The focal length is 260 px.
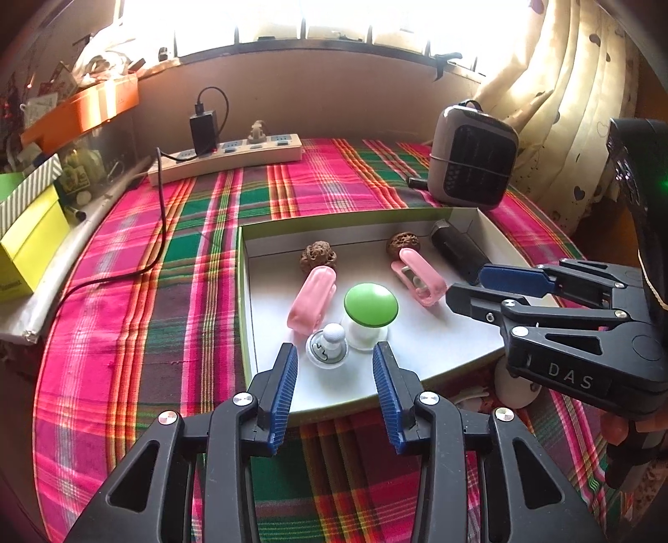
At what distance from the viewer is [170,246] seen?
0.222m

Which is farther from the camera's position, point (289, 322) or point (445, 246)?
point (445, 246)

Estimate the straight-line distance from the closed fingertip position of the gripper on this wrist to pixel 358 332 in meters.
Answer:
0.038

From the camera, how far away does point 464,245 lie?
206mm

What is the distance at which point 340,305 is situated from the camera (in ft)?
0.618

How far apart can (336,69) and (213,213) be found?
0.411 m

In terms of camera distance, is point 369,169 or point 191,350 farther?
point 369,169

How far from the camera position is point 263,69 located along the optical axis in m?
0.372

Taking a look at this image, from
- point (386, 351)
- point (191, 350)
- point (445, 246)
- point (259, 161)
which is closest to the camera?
point (386, 351)

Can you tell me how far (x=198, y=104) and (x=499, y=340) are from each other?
1.583ft

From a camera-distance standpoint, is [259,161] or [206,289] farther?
[259,161]

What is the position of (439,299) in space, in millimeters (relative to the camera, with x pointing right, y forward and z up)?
(81, 186, -12)

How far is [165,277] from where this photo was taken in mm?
195

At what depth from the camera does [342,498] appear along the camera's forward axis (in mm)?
104

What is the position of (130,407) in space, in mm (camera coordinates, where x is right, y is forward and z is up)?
(-139, 120, -84)

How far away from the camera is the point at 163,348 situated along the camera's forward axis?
0.503 feet

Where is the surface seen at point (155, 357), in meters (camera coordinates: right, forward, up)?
(-0.128, 0.147, -0.053)

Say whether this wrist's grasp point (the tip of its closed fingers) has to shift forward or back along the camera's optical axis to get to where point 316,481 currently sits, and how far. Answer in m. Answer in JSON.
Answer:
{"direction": "back", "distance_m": 0.020}

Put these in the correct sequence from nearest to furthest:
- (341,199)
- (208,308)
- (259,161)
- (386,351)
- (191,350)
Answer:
(386,351), (191,350), (208,308), (341,199), (259,161)

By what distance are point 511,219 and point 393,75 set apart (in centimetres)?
39.1

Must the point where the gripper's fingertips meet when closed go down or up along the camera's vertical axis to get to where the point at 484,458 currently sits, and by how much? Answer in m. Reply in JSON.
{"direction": "down", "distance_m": 0.022}

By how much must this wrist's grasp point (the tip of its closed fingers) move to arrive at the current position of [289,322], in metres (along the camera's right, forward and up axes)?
(-0.027, 0.027, 0.011)

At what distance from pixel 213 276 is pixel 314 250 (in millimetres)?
90

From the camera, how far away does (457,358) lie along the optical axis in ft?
0.538

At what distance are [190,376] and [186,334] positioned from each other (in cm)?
3.3

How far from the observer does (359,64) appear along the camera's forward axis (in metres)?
0.391

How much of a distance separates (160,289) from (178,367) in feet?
0.262
